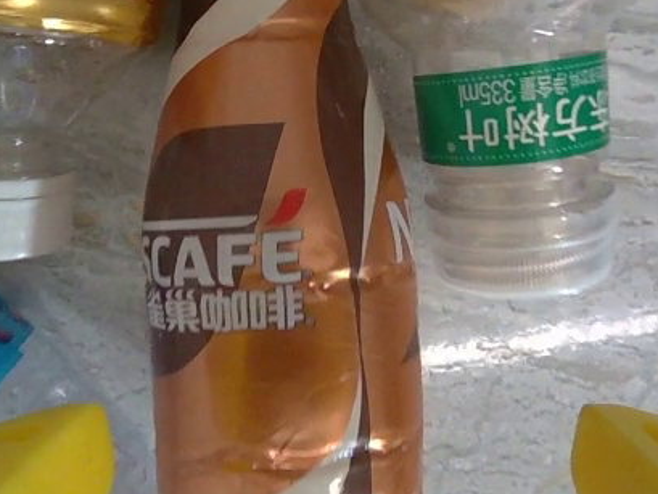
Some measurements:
Could you estimate how much farther point x=111, y=290 is from the camera than the brown coffee bottle at pixel x=277, y=298 (metres)? Roughly is fine. Reply in plain English.
Something like 0.06 m.
Please tell me the depth of point x=105, y=361 as seen from the camera. Report lengths in metres. Roughly is fine. Reply in plain English.
0.18 m or so.
Give me the direct distance from point x=243, y=319 to point x=248, y=264. Report lengths in metres. Roughly is fine. Reply in plain English.
~0.01 m
From this vantage point, how far off is point x=53, y=462 (metres)? Roughly is fine. Reply in plain English.
0.08 m from the camera.
Checking: how far is point x=295, y=42 from the brown coffee bottle at pixel x=277, y=298 (metres)? Roughly is fine. Reply in plain English.
Roughly 0.05 m in a straight line.
